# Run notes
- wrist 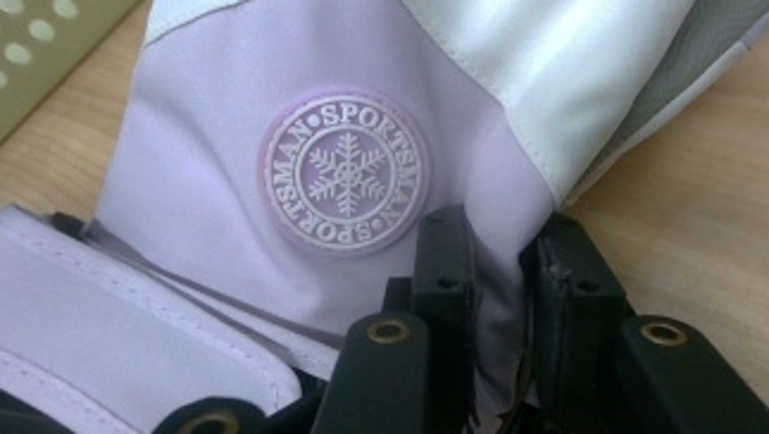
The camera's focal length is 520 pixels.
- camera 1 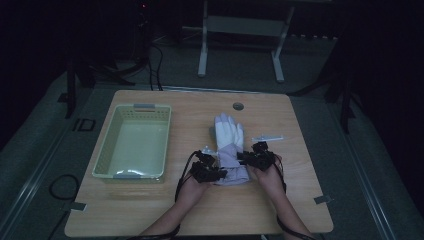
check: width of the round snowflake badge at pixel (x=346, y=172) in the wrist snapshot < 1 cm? no
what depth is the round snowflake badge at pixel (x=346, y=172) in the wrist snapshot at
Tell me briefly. Depth: 9.0 cm.
